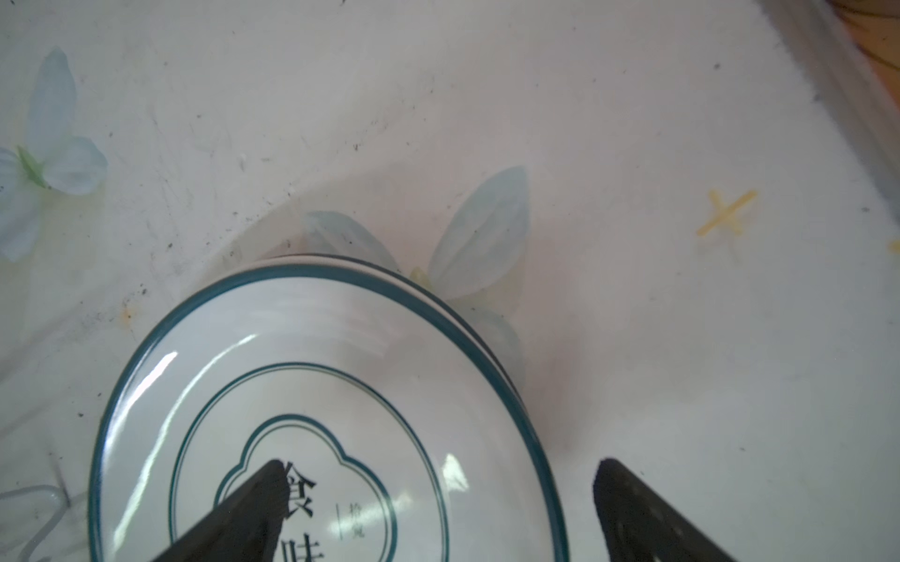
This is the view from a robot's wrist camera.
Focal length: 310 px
- lateral move to align with the plate @ <314, 366>: 4.7 cm to the left
- axial distance tip to the plate @ <314, 366>: 3.5 cm
- gripper-frame up/down to the plate @ <314, 366>: 1.1 cm up
